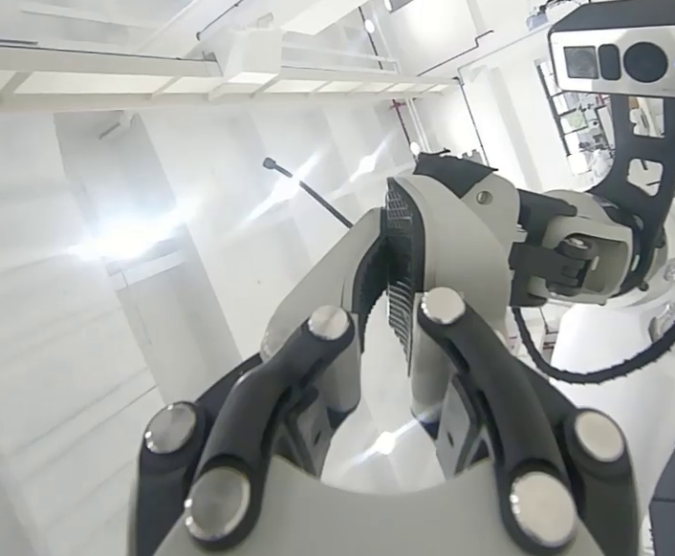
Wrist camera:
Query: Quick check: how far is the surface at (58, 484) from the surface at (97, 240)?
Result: 6.7 feet.
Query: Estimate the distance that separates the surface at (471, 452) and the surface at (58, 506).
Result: 16.4 feet.
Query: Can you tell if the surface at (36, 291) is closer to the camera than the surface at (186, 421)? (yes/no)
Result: No.
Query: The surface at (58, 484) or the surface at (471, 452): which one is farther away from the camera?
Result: The surface at (58, 484).
